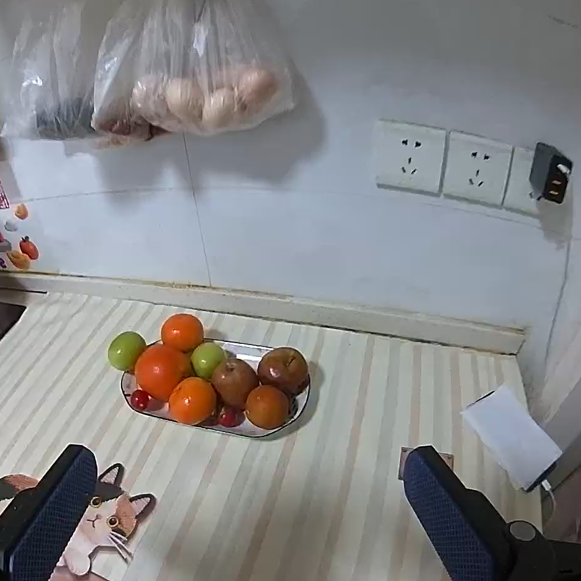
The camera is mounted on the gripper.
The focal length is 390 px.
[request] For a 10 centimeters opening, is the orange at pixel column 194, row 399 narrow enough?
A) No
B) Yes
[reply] B
